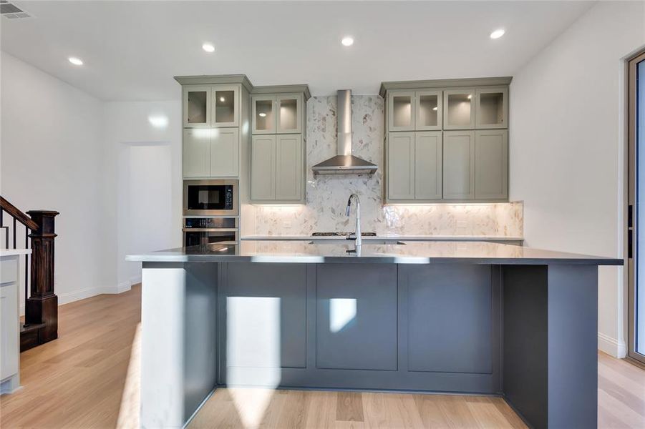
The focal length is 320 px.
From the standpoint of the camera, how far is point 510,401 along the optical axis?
1812 mm

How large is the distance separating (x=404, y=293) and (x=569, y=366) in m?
0.82

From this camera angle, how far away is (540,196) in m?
3.39

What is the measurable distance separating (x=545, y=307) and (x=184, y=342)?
1762 mm

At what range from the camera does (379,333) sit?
6.34ft

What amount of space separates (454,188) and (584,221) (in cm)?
157

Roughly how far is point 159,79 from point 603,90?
15.3 feet

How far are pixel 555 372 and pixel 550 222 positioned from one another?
223cm

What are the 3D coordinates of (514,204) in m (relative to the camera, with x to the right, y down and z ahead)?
(2.52, -0.13, 4.17)

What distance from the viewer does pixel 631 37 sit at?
2.33m

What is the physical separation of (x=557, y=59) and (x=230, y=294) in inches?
145

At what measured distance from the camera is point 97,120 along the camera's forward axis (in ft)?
15.5

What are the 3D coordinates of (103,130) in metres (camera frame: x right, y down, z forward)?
(-3.32, -1.27, 4.80)

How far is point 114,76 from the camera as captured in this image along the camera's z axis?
13.1ft

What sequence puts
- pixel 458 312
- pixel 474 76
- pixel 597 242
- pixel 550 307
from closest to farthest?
pixel 550 307 → pixel 458 312 → pixel 597 242 → pixel 474 76

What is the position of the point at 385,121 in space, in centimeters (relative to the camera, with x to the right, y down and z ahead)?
(87, -128, 436)

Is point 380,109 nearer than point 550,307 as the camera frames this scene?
No

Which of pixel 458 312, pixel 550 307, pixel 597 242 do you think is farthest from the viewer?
pixel 597 242

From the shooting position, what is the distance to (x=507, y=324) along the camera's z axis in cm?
182

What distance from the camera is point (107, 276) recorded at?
4785mm

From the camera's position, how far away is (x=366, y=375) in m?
1.95

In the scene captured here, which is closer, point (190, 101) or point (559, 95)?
point (559, 95)
